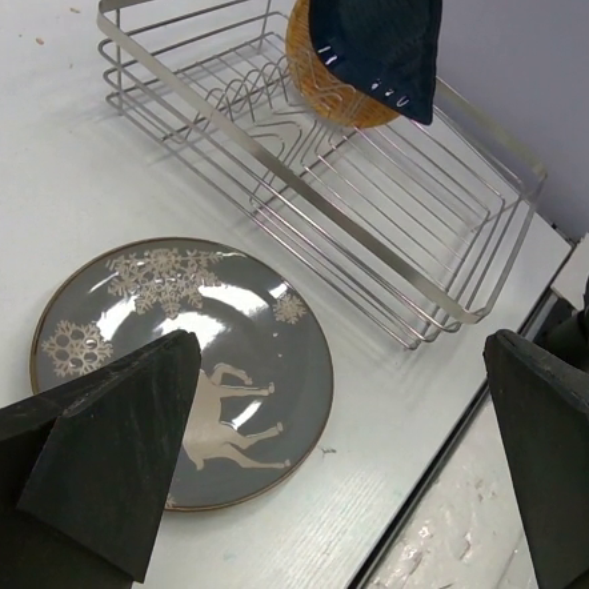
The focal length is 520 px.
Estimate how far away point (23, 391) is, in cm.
32.9
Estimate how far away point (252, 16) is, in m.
0.702
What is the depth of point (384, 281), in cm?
54.1
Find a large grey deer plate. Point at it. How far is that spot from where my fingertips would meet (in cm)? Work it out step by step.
Where the fingertips would meet: pixel (341, 333), depth ≈ 14.9 cm
Large grey deer plate: pixel (259, 415), depth ≈ 38.8 cm
Forward = object depth - fingertip depth = 38.8 - 14.9 = 23.9 cm
Right of the fingertips ≈ -7.1 cm
Down from the fingertips ≈ 8.7 cm
Total distance = sqrt(forward^2 + right^2 + down^2) = sqrt(23.9^2 + (-7.1)^2 + 8.7^2) = 26.4 cm
